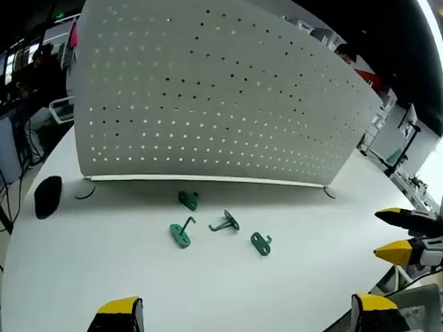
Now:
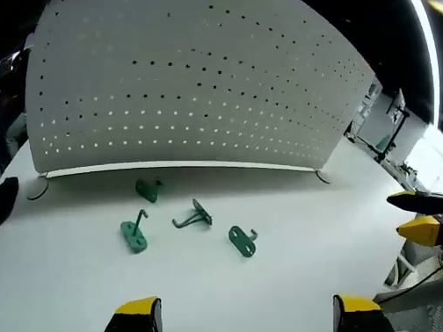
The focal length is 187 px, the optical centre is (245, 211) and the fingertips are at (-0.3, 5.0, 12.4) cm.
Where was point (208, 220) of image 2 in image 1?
[236, 227]
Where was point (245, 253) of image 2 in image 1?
[262, 253]
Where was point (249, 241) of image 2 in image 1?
[266, 244]
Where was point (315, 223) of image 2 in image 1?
[319, 233]
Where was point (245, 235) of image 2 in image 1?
[263, 240]
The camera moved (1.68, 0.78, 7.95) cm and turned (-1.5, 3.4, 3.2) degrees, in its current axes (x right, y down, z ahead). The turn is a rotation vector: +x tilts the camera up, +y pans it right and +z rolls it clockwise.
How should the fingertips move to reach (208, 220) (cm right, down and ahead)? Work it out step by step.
Same point in image 1: (236, 227)
Lens distortion: small
Without the rotation = (236, 227) rotated by (1.5, -3.4, -3.2) degrees = (226, 223)
Shift in x = 226 - 208 = 18 px
Pixels from centre = 226 - 245 = -19 px
Depth = (focal length * move right - pixels from centre * move ahead) / shift = (187 * 1.68 - (-19) * 7.95) / 18 = (314.16 - (-151.05)) / 18 = 465.21 / 18 = 25.8 cm
Right of the camera = (x - centre x) * depth / focal length = (208 - 245) * 25.8 / 187 = -5.1 cm
Down from the camera = (y - centre y) * depth / focal length = (220 - 211) * 25.8 / 187 = 1.2 cm
From the fingertips = (right, down, depth) - fingertips = (-5.1, 1.2, 25.8) - (-0.3, 5.0, 12.4) = (-4.8, -3.8, 13.4) cm
Would the fingertips close on that exact spot? no
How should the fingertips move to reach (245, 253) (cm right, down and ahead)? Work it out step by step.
Same point in image 1: (262, 253)
Lens distortion: small
Without the rotation = (262, 253) rotated by (1.5, -3.4, -3.2) degrees = (253, 247)
Shift in x = 253 - 245 = 8 px, too small to triangulate
Estimated depth ≈ 23.2 cm
Right of the camera = (x - centre x) * depth / focal length = (245 - 245) * 23.2 / 187 = 0.0 cm
Down from the camera = (y - centre y) * depth / focal length = (253 - 211) * 23.2 / 187 = 5.2 cm
From the fingertips = (right, down, depth) - fingertips = (0.0, 5.2, 23.2) - (-0.3, 5.0, 12.4) = (0.3, 0.2, 10.8) cm
Would the fingertips close on that exact spot? no
